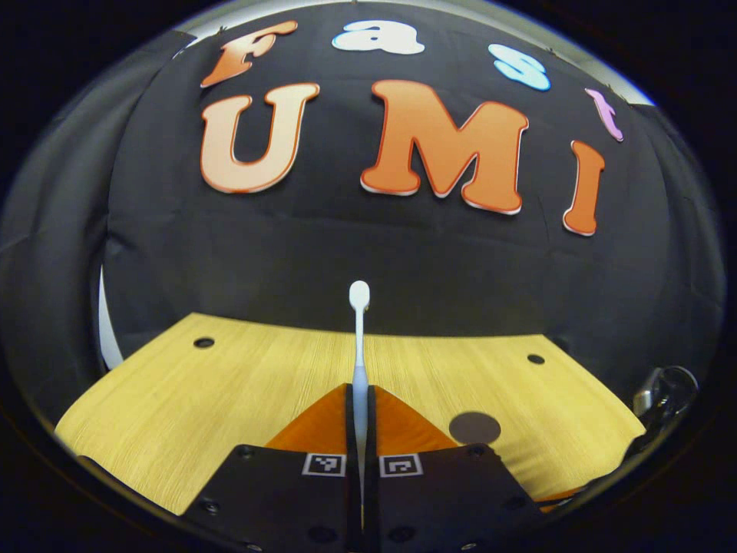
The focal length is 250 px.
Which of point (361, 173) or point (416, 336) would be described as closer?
point (361, 173)

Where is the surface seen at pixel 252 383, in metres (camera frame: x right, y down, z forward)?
(-0.212, 0.225, 0.378)

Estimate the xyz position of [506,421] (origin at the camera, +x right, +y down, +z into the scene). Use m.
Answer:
(0.249, 0.287, 0.311)

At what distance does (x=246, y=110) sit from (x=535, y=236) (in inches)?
30.77

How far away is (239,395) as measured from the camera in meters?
0.34

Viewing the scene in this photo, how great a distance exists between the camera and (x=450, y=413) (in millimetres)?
348

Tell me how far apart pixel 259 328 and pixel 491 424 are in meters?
0.59

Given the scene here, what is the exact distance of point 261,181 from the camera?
45.9cm

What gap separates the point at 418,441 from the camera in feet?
0.26

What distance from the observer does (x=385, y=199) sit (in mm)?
484

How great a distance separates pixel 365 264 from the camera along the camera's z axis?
1.763 feet

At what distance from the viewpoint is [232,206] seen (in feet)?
1.56

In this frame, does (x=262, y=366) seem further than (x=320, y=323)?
No

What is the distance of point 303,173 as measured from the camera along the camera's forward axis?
1.506 ft

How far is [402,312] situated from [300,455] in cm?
53.2

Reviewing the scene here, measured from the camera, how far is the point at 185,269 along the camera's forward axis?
517 millimetres

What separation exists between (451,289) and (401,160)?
0.35 metres

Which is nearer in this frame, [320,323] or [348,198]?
[348,198]

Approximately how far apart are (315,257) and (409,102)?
0.44 metres

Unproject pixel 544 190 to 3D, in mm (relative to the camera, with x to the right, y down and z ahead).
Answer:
(435, -243, 454)

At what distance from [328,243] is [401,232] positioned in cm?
15.7
